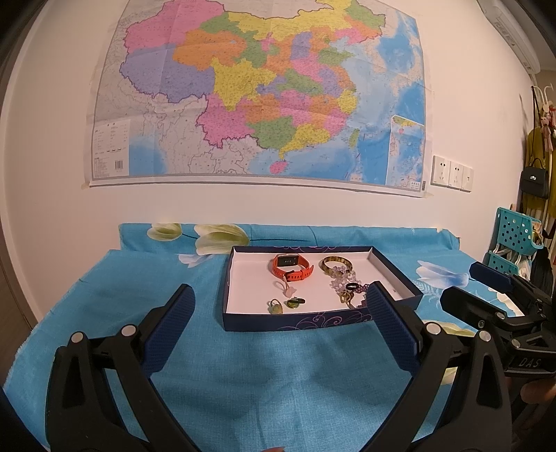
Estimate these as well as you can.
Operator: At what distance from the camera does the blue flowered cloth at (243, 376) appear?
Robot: 17.5 centimeters from the camera.
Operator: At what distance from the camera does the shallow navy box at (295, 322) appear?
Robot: 24.0 centimeters from the camera.
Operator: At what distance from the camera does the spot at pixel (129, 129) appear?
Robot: 37.3 centimeters from the camera.
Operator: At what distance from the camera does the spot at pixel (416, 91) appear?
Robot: 41.9 centimeters from the camera.
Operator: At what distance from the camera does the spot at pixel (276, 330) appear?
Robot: 24.3 centimeters from the camera.
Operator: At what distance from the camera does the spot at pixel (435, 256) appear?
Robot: 45.7 centimeters from the camera.
